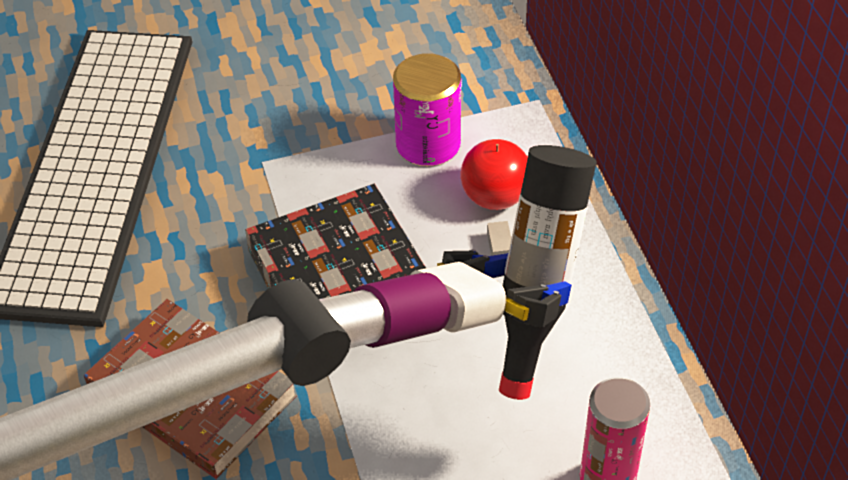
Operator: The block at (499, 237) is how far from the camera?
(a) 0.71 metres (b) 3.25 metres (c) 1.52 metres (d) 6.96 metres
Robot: c
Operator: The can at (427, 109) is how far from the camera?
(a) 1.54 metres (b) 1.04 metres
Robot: a
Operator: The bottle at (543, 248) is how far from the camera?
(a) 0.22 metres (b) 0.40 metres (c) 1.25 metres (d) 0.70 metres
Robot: c
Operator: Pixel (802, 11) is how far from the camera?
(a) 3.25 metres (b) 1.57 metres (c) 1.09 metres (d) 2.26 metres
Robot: b
